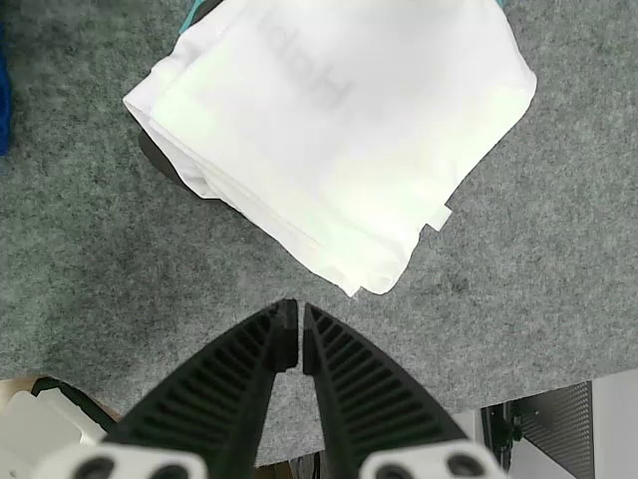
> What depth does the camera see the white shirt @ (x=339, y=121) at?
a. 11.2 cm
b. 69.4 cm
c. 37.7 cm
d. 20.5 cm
d
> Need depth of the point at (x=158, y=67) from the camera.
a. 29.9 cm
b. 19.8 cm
b
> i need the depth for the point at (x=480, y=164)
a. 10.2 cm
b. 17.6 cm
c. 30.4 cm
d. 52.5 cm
c
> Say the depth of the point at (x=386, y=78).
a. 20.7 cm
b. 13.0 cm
a
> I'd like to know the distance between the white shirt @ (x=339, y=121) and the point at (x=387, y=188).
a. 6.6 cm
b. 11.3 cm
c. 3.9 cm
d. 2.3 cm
c
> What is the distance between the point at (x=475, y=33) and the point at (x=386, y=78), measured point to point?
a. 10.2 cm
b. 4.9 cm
b
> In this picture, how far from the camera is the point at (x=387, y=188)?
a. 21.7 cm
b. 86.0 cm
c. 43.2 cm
a
